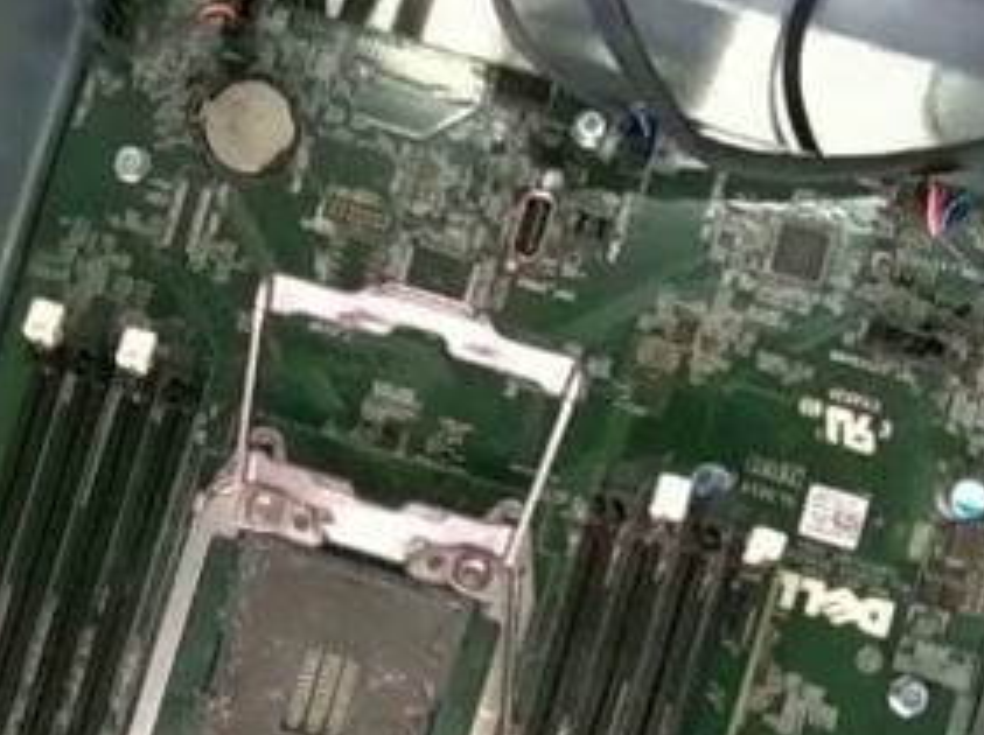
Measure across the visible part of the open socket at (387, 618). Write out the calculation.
Actual size ≈ 7.4 cm
Edges: (181, 560), (511, 653)
Apparent size = √((511 − 181)² + (653 − 560)²) = 343 px
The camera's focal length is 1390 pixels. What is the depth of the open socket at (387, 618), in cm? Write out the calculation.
Depth = focal length × actual size / apparent size = 1390 × 7.4 / 343 = 30.0 cm
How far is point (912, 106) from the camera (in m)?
0.316
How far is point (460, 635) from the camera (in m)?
0.298
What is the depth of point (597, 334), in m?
0.303
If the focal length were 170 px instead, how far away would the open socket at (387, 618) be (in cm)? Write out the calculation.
Depth = focal length × actual size / apparent size = 170 × 7.4 / 343 = 3.7 cm
